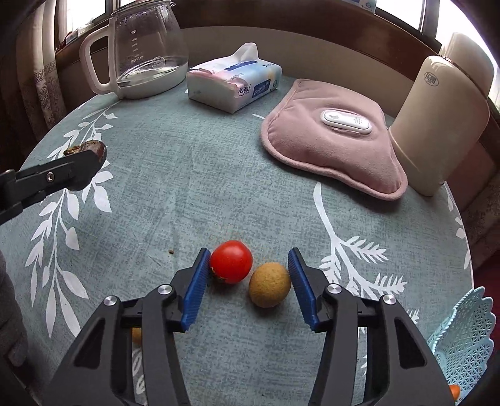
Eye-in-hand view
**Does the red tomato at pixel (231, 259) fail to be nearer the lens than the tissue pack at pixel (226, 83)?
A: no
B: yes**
A

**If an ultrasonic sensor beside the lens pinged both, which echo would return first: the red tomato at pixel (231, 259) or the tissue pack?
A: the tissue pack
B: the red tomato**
B

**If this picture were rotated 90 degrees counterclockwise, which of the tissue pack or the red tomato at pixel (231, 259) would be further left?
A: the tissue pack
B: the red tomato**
A

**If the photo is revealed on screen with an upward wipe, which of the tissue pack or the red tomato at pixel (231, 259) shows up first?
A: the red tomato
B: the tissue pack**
A

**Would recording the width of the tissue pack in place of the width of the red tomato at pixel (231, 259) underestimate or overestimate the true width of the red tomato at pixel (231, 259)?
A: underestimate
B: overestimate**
B

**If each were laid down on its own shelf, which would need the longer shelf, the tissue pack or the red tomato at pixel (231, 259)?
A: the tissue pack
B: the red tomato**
A

